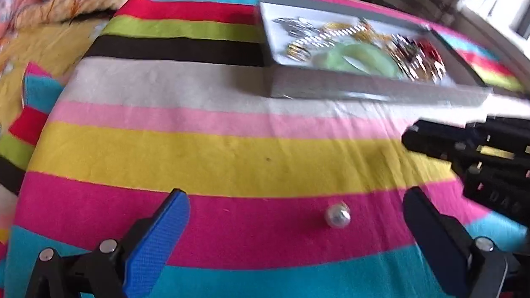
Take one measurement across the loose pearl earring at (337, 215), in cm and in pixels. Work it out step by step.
True size ≈ 1.5 cm
Edge pixels: (324, 217), (350, 214)
Apparent size = √((350 - 324)² + (217 - 214)²) = 26 px
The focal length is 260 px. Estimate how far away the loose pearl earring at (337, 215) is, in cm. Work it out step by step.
Depth = focal length · true size / apparent size = 260 · 1.5 / 26 = 15.0 cm
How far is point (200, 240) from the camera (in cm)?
12.0
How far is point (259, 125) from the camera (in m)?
0.185
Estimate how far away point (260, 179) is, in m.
0.155
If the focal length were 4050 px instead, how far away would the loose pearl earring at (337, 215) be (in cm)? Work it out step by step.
Depth = focal length · true size / apparent size = 4050 · 1.5 / 26 = 233.7 cm
